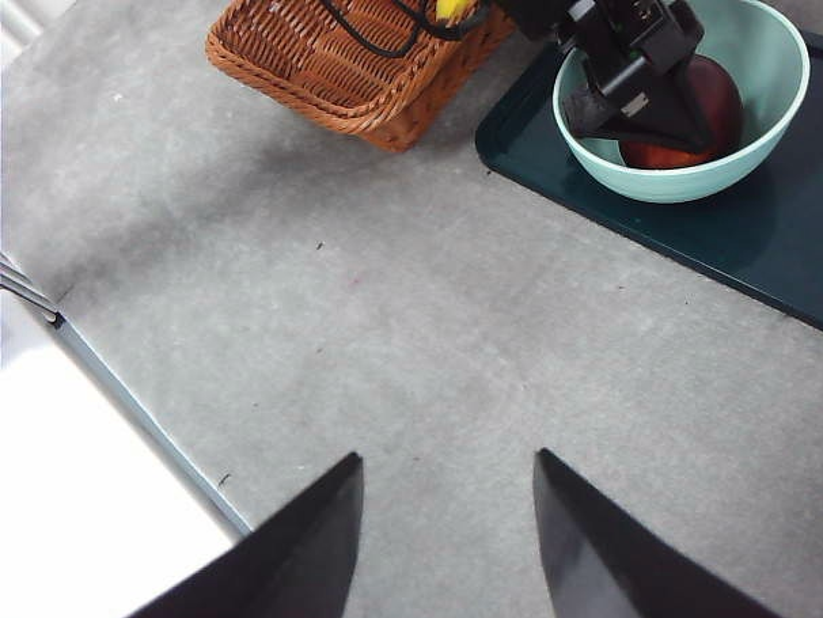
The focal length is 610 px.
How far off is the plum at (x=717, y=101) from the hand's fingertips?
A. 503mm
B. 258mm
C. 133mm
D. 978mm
B.
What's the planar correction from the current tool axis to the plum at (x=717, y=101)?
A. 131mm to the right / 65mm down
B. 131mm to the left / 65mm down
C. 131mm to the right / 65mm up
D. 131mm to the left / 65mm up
C.
